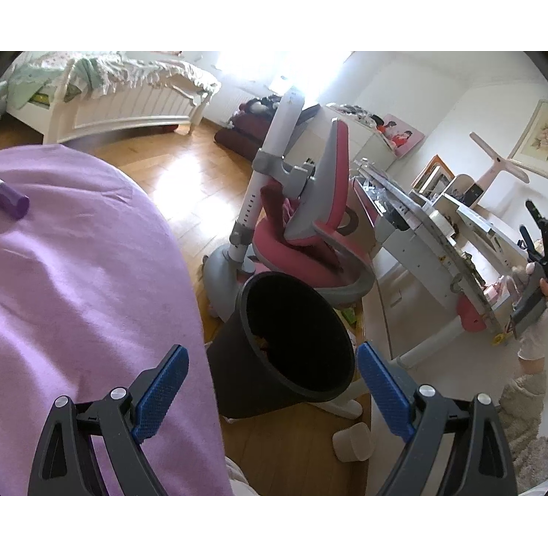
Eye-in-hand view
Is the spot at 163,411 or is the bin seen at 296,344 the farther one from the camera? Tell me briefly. The bin seen at 296,344 is the farther one.
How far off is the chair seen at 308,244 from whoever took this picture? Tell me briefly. The camera is 656 mm from the chair seen at 308,244.
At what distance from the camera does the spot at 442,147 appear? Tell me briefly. I'd estimate 1498 mm.
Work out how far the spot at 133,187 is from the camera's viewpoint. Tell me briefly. Somewhere near 235 mm.
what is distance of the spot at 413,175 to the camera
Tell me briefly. I'd say 1722 mm.
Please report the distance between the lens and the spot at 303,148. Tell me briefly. Maybe 2345 mm.
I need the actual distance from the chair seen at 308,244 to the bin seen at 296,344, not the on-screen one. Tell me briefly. Looks like 286 mm.
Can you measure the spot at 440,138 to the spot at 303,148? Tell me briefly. Straight line: 1581 mm.
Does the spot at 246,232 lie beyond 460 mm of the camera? Yes.
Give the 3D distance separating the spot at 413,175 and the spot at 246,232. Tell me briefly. Approximately 1857 mm.
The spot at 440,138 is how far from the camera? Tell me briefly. It's about 1560 mm away.
